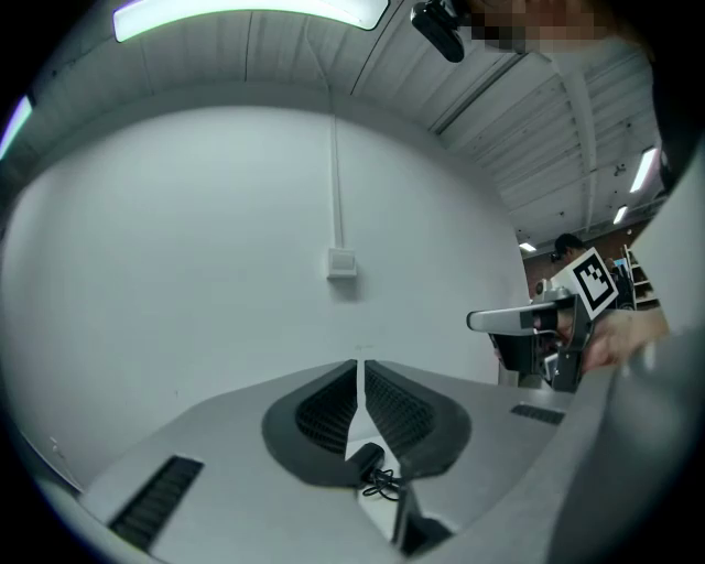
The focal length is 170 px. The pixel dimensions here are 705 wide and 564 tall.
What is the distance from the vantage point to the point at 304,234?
501 millimetres

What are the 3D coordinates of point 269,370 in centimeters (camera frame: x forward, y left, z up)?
(39.3, 23.1, -24.6)

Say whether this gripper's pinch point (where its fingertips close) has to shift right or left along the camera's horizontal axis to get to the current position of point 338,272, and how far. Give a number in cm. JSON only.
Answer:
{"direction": "left", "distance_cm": 5.2}

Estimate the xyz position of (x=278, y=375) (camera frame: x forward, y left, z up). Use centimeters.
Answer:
(39.9, 20.9, -26.1)

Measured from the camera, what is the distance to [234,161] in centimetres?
44.4

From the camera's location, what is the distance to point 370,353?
51.1 centimetres

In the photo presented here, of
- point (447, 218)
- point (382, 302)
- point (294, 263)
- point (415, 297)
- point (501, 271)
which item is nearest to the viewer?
point (294, 263)

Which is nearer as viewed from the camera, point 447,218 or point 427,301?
point 427,301

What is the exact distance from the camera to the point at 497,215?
121.5 centimetres

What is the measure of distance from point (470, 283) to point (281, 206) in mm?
962

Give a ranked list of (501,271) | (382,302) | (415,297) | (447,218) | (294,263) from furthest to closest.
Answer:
(501,271) → (447,218) → (415,297) → (382,302) → (294,263)

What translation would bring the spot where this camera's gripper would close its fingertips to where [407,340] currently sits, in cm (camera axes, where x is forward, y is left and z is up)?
(46.2, -18.5, -16.8)

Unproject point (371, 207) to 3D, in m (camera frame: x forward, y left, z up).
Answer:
(0.624, -0.070, 0.289)

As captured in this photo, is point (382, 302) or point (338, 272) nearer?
point (338, 272)

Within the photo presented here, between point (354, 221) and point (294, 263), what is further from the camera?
point (354, 221)

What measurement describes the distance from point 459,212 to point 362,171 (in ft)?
2.22

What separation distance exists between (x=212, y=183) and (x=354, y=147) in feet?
2.04

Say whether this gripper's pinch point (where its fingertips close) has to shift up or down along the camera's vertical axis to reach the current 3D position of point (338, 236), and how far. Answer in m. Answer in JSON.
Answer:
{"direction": "up", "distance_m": 0.201}

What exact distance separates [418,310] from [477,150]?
1.89m

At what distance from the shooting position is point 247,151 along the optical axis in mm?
468

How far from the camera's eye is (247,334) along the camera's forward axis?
15.37 inches

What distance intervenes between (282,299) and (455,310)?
733mm

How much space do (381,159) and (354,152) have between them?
5.93 inches

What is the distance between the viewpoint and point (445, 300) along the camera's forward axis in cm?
69.2

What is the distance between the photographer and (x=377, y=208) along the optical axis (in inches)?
24.92

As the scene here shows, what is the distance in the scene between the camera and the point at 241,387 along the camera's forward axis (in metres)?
0.35

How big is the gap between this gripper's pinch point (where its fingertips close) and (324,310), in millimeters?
388
